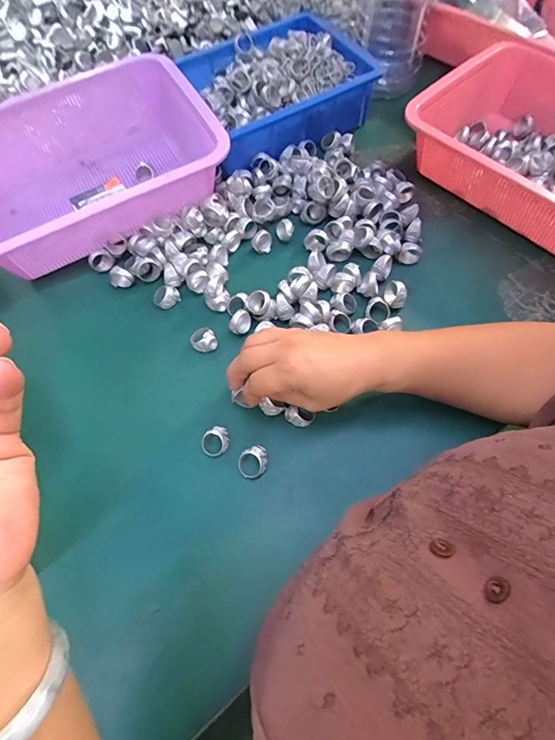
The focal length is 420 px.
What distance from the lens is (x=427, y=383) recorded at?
1.152 feet

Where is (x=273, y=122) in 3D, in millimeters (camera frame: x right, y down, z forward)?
(-5, -294, 499)

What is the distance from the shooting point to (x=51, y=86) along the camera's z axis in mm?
560

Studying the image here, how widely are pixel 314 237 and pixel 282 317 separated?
11.4cm

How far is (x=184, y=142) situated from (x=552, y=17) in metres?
0.65

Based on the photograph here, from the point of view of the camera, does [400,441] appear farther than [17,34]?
No

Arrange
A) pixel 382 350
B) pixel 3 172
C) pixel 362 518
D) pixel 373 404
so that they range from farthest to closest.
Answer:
pixel 3 172, pixel 373 404, pixel 382 350, pixel 362 518

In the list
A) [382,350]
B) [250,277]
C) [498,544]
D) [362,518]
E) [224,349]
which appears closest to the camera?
[498,544]

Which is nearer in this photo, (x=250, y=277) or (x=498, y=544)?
(x=498, y=544)

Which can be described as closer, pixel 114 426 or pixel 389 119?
pixel 114 426

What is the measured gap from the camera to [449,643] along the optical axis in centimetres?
19.0

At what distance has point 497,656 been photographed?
179 millimetres

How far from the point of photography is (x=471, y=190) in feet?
1.62

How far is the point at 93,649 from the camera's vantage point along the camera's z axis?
1.022 feet

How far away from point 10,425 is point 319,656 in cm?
18.5

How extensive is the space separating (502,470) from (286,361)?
163 millimetres

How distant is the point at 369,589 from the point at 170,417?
23.9cm

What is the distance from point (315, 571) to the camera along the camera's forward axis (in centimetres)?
27.1

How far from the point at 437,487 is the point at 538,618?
0.10 meters

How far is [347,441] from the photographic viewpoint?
38.6 centimetres

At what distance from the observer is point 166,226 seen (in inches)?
18.85

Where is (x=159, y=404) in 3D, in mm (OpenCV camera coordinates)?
(-113, 33, 404)

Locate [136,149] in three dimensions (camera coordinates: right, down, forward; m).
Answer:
(-0.190, -0.297, 0.567)
